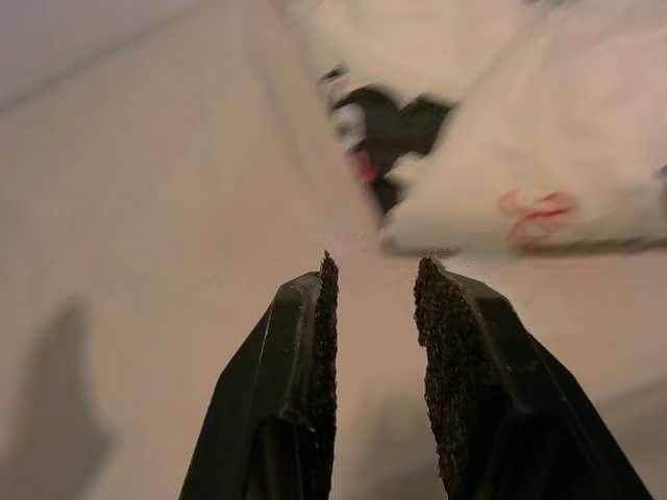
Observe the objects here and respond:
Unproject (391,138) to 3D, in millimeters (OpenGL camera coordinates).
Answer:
(53, 105, -408)

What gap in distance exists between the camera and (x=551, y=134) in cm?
30.5

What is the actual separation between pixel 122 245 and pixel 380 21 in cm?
41.4

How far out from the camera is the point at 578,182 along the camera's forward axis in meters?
0.293

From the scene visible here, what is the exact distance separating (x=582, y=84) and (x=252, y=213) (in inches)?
13.18

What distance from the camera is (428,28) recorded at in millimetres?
465

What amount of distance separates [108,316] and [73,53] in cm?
65.1

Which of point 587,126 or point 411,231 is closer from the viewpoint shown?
point 587,126

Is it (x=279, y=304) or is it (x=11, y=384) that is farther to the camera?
(x=11, y=384)

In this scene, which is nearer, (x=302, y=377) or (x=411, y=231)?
(x=302, y=377)

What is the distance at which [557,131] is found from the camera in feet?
1.000

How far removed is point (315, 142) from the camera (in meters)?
0.501

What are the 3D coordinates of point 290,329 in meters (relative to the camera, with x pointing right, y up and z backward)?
(-0.008, -0.014, -0.073)

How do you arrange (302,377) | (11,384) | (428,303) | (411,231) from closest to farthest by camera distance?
1. (302,377)
2. (428,303)
3. (411,231)
4. (11,384)

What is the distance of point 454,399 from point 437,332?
1.7 centimetres

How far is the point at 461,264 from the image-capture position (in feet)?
1.170

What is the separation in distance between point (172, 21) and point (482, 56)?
67.6 cm

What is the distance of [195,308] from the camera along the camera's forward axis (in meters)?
0.440

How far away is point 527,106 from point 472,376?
0.306 metres

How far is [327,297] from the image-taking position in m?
0.088

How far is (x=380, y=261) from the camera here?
39.3 centimetres

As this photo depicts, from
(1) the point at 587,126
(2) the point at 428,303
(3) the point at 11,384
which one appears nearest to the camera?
(2) the point at 428,303

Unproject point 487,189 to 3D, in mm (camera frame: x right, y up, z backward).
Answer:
(113, 43, -317)
